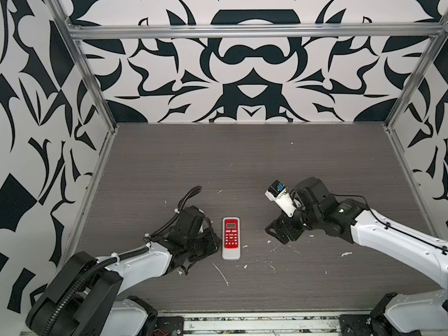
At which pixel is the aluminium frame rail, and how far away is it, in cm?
(240, 31), 96.8 cm
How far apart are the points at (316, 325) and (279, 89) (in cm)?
79.8
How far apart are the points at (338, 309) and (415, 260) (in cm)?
38.3
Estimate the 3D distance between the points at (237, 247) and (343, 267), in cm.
31.9
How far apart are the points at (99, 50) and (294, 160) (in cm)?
79.7
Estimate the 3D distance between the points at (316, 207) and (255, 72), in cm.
62.4
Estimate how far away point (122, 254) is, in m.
0.530
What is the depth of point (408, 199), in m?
1.023
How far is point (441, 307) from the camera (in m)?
0.499
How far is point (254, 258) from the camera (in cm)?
87.9
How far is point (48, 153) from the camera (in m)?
0.873
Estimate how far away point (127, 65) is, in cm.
105.5
